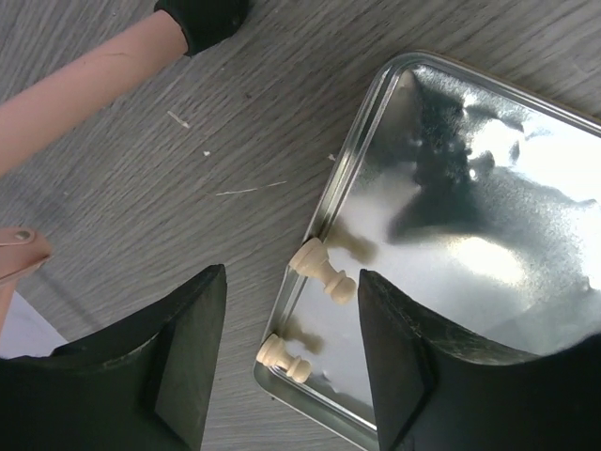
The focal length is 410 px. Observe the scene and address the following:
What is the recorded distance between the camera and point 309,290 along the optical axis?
19.3 cm

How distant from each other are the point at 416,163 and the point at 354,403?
0.481ft

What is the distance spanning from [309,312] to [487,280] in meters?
0.084

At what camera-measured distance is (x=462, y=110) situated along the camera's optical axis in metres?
0.126

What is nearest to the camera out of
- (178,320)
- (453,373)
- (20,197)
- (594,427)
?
(594,427)

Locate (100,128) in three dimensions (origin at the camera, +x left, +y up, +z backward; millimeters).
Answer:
(94, 46, -189)

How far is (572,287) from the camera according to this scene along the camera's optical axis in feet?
0.469

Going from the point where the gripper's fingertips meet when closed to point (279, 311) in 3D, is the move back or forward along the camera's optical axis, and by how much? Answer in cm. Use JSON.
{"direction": "forward", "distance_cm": 6.0}

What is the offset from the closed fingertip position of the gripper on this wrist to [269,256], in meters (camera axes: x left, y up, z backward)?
(0.011, 0.004, -0.042)

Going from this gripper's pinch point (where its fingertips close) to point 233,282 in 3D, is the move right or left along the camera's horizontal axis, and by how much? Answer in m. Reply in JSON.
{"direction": "left", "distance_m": 0.031}

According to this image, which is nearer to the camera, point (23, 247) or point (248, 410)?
point (23, 247)

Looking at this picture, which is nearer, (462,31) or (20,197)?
(462,31)

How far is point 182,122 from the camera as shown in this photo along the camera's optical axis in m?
0.170

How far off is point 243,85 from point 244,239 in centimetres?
7.1

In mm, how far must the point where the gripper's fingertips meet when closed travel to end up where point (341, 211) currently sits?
34

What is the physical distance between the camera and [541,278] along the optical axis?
0.478 feet

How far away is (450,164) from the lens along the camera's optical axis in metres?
0.137

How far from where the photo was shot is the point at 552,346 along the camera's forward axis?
158mm

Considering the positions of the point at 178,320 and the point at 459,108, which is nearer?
the point at 178,320

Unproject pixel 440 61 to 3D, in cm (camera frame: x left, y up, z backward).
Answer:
(-4.2, 4.9, -12.2)

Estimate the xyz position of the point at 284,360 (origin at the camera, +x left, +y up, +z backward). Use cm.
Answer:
(0.8, -6.9, -20.6)

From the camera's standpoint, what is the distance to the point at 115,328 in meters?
0.088

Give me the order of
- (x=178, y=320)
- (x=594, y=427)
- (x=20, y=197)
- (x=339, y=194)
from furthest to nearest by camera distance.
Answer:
(x=20, y=197) > (x=339, y=194) > (x=178, y=320) > (x=594, y=427)

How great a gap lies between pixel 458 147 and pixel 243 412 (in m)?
0.231

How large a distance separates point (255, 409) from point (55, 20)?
243 mm

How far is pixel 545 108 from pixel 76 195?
0.221m

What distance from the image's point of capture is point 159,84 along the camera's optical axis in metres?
0.164
